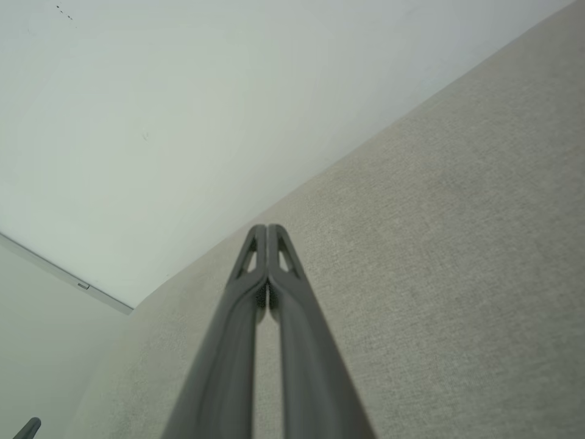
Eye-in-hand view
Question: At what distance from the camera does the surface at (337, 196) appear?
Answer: Its depth is about 0.392 metres.

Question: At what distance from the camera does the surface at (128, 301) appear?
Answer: Its depth is about 1.025 metres.

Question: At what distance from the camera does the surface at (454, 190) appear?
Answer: Its depth is about 0.268 metres.

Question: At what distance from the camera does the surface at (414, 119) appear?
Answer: Its depth is about 0.400 metres.

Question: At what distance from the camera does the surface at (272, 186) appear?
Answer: Its depth is about 0.710 metres.

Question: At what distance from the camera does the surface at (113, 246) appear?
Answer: Its depth is about 0.855 metres.

